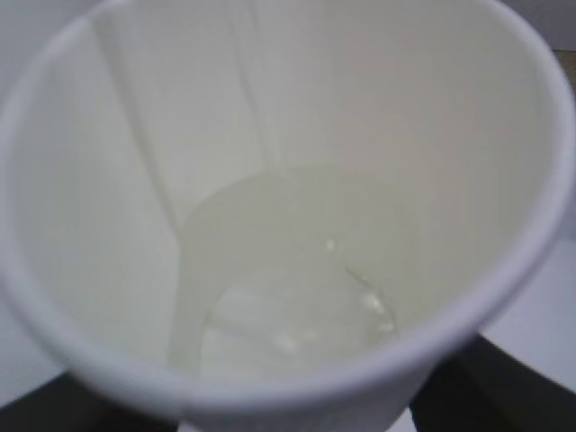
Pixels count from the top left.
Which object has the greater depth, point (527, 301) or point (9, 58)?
Point (9, 58).

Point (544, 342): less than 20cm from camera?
No.

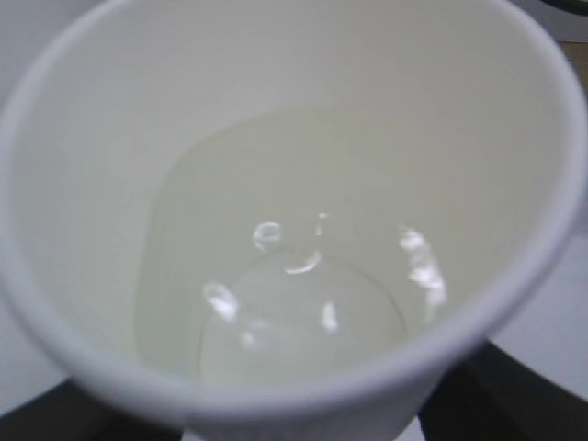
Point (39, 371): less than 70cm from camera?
Yes.

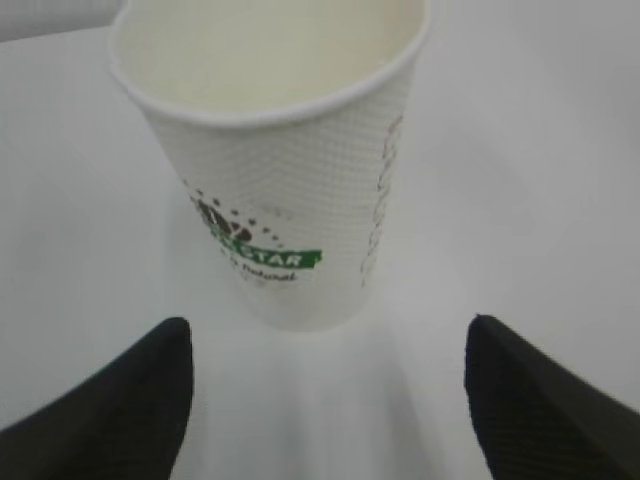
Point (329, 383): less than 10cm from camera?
No.

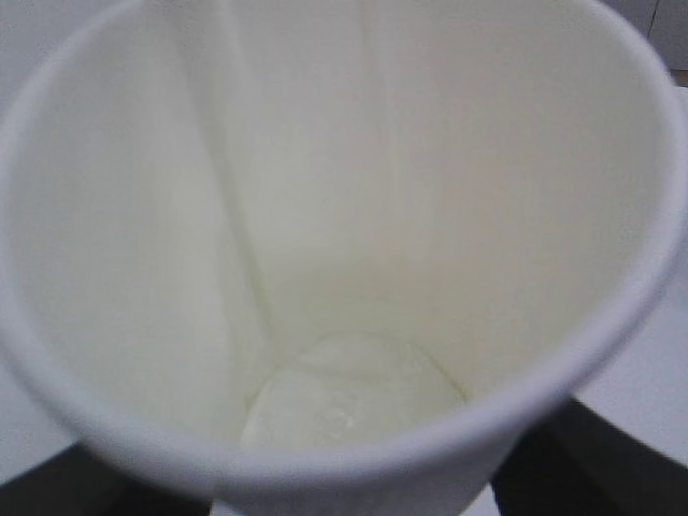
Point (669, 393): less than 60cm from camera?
Yes.

